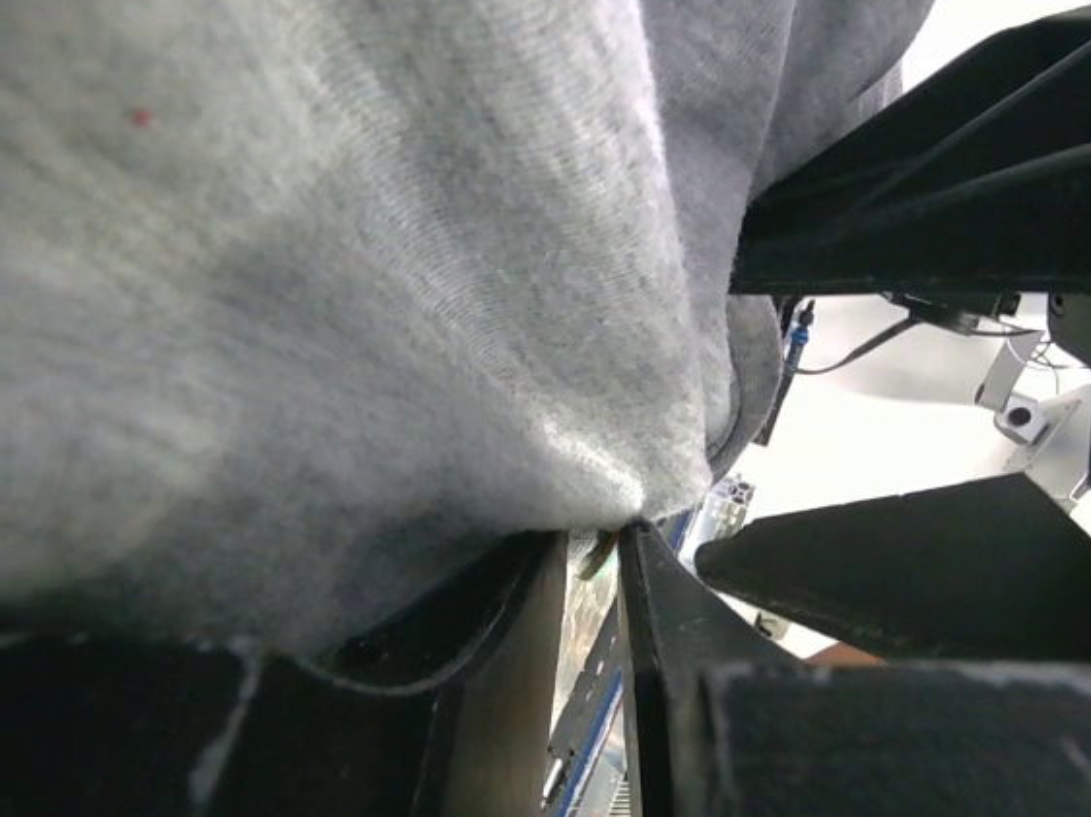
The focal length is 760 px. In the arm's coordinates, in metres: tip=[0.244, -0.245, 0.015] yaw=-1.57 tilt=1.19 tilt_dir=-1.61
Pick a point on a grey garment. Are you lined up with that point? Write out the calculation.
Grey garment: pixel (369, 233)
Spot straight below the gripper: (588, 518)
Error right in the picture: about -0.028 m
Error up in the picture: about 0.088 m
Picture right, in the arm's axes = (cos(yaw), sin(yaw)) = (cos(-1.57), sin(-1.57)) = (0.001, -1.000)
Picture up, in the arm's axes = (-sin(yaw), cos(yaw)) = (1.000, 0.001)
Move = error right * picture right + error up * picture up = -0.028 * (0.001, -1.000) + 0.088 * (1.000, 0.001) = (0.088, 0.028) m
Target = tip + move = (0.244, -0.245) + (0.088, 0.028) = (0.332, -0.217) m
Distance to move = sqrt(0.088^2 + 0.028^2) = 0.092 m
Lined up (within 0.02 m)? 0.092 >= 0.02, so no
